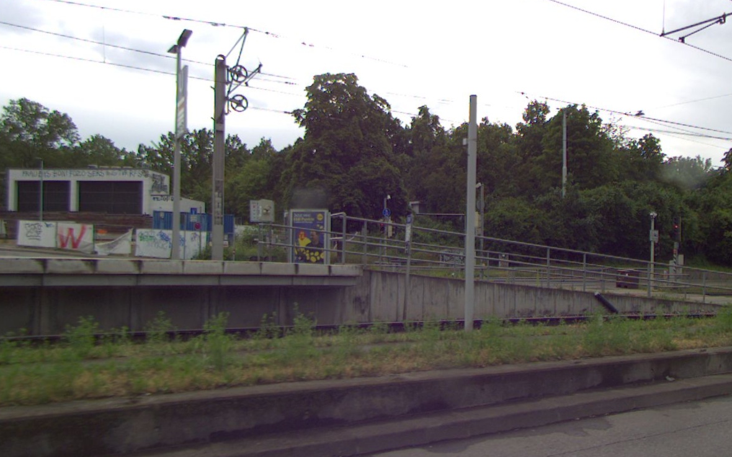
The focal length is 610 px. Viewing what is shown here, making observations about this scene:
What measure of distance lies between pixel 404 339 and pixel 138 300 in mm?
5290

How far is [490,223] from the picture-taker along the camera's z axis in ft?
127

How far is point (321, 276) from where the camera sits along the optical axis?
10499mm

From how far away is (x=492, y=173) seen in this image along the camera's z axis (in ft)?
178

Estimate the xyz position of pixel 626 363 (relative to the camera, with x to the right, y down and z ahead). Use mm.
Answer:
(2787, 1387, 6348)

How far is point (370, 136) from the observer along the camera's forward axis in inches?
1522

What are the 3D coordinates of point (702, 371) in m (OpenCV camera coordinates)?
(3.91, 1.59, 6.84)

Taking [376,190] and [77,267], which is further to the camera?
[376,190]

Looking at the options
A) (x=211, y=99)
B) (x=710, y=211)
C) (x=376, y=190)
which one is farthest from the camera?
(x=710, y=211)

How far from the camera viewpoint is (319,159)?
3666 cm

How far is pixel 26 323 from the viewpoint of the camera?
898 cm

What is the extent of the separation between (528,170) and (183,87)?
49.6m

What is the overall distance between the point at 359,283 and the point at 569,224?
3090 cm

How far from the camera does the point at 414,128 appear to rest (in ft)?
205

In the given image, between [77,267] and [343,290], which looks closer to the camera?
[77,267]

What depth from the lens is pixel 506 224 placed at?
3787cm

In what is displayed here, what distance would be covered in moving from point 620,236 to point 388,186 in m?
17.9

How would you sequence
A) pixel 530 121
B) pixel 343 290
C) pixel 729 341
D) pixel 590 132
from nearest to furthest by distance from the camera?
1. pixel 729 341
2. pixel 343 290
3. pixel 590 132
4. pixel 530 121

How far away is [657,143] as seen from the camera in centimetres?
6126

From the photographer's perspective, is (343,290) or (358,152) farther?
(358,152)

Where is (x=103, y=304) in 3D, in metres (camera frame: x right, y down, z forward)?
(-3.94, 1.10, 9.46)

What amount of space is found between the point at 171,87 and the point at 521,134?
54.9 m

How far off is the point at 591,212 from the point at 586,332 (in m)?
33.4
